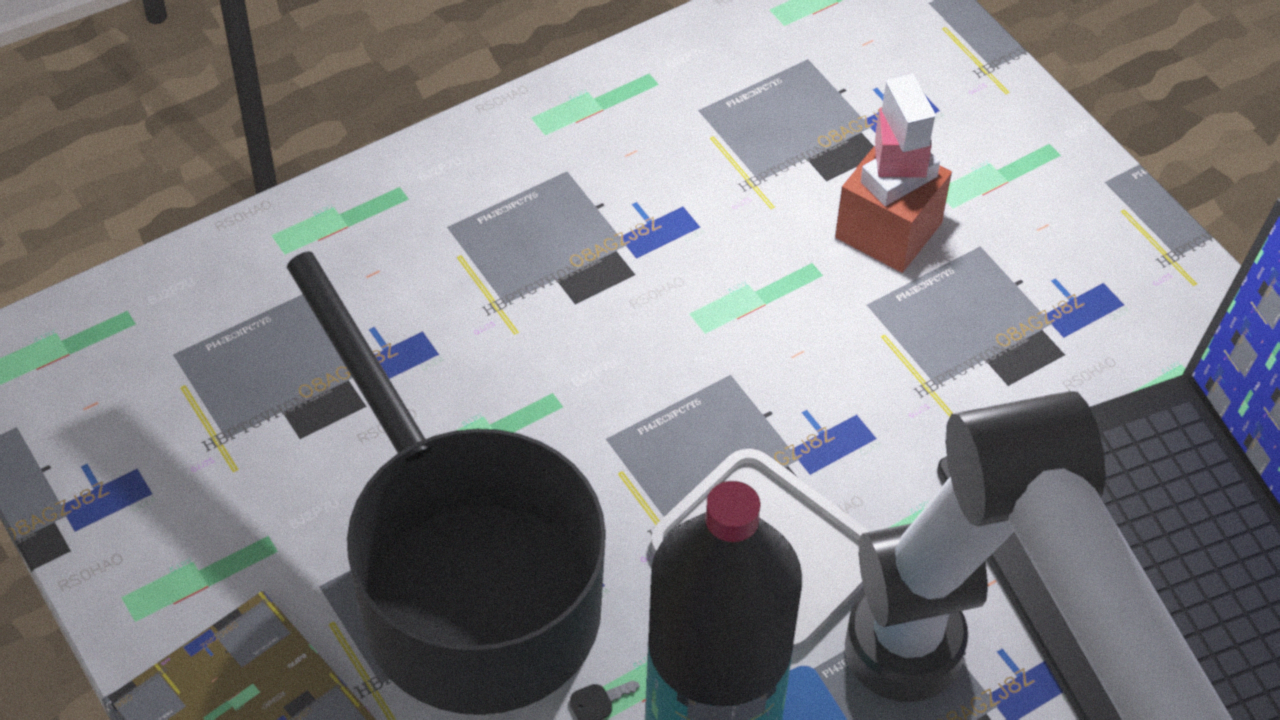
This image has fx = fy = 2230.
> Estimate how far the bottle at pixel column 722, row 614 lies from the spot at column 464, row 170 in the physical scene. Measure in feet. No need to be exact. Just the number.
2
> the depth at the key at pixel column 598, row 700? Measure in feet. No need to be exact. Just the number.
5
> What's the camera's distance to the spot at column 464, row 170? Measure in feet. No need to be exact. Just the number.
6
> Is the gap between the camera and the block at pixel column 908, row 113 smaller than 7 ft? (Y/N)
Y
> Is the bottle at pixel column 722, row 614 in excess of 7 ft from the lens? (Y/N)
N
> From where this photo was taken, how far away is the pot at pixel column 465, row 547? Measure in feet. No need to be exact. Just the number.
5
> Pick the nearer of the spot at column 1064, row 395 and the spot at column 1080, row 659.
spot at column 1064, row 395
